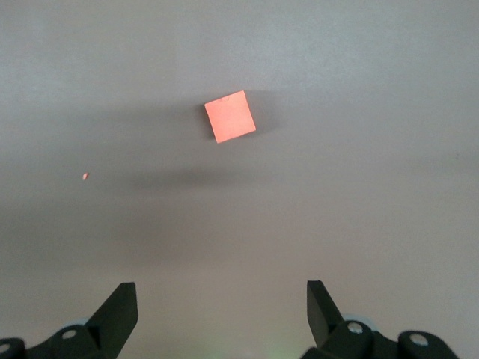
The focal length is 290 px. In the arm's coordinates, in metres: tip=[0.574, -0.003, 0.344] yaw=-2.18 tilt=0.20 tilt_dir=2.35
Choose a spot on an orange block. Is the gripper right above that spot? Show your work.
Orange block: pixel (230, 116)
Spot straight below the gripper: (240, 152)
Gap right in the image ≈ -0.014 m
Gap up in the image ≈ 0.065 m
Image right, in the arm's axes = (cos(yaw), sin(yaw)) = (cos(-2.18), sin(-2.18)) = (-0.572, -0.820)
Image up, in the arm's axes = (-sin(yaw), cos(yaw)) = (0.820, -0.572)
Move = gap right × image right + gap up × image up = -0.014 × (-0.572, -0.820) + 0.065 × (0.820, -0.572) = (0.061, -0.026) m
Target = tip + move = (0.574, -0.003) + (0.061, -0.026) = (0.635, -0.029) m
Length of the move = √(0.061² + (-0.026)²) = 0.066 m
Lined up (within 0.02 m)? 0.066 ≥ 0.02, so no
